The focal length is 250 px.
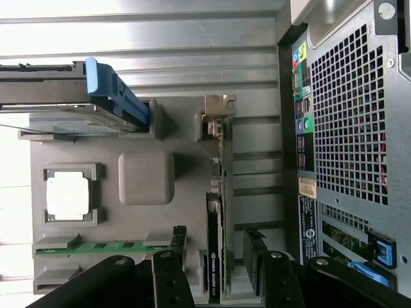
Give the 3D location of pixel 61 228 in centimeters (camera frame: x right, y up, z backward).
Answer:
(-15.4, -7.7, -27.0)

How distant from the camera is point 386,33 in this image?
131mm

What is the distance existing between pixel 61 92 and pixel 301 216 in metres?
0.247

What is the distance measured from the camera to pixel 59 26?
278 mm

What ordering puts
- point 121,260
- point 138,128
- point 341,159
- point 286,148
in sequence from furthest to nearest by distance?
point 286,148 → point 138,128 → point 341,159 → point 121,260

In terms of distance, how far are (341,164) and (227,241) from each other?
146 mm

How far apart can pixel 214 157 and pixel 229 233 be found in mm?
85

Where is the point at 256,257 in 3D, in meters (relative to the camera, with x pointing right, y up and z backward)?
(0.022, -0.044, -0.109)

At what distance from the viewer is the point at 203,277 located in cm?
24.5

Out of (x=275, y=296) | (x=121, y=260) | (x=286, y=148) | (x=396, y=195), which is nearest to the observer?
(x=275, y=296)

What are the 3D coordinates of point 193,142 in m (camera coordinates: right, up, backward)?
(-0.012, 0.016, -0.277)

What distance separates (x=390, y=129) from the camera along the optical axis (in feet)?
0.456

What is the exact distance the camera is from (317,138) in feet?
0.727

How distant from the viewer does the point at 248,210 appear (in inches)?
11.18

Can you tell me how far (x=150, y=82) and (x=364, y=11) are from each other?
20.4cm

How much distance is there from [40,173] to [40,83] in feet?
0.555

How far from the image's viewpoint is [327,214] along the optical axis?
24.9 cm

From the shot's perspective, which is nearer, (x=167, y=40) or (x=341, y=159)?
(x=341, y=159)

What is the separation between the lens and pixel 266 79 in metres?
0.284

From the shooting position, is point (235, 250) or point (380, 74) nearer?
point (380, 74)

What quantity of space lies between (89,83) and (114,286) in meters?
0.086

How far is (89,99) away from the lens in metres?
0.124
